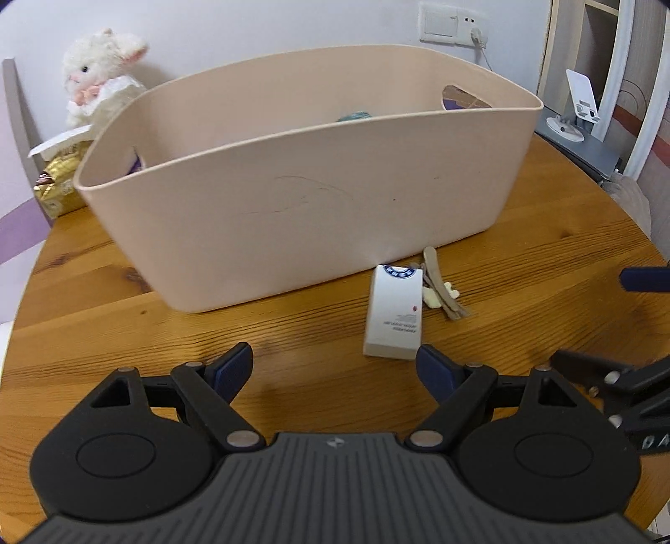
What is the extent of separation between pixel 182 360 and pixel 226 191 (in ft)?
0.382

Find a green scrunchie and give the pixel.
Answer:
(354, 116)

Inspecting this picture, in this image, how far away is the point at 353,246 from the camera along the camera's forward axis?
0.175 m

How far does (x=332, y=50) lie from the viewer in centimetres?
24.6

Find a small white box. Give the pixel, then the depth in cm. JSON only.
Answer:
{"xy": [394, 318], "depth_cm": 17.3}

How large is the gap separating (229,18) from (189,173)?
466 mm

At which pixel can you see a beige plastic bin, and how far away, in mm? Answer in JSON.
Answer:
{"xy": [310, 201], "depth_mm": 138}

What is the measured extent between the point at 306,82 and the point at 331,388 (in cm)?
26.8

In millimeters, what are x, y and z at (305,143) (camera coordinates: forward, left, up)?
(112, 11, 50)

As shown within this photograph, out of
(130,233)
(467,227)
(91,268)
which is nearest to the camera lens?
(130,233)

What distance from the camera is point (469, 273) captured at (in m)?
0.210

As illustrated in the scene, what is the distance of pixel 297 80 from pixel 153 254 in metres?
0.220

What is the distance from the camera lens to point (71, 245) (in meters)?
0.257

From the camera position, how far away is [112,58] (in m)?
0.272

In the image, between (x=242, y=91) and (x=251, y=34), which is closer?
(x=242, y=91)

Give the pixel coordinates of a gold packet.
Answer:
(59,184)

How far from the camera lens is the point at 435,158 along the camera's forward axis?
5.53 inches

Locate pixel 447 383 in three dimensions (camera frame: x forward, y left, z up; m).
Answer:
(0.106, -0.041, -0.041)

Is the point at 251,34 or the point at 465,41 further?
the point at 465,41

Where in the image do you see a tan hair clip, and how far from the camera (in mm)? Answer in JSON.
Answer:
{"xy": [442, 289], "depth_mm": 190}

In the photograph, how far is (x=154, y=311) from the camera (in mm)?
199

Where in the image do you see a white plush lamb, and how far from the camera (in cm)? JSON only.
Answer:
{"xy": [101, 75], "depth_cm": 27.4}

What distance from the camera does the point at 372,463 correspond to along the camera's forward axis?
0.172 feet
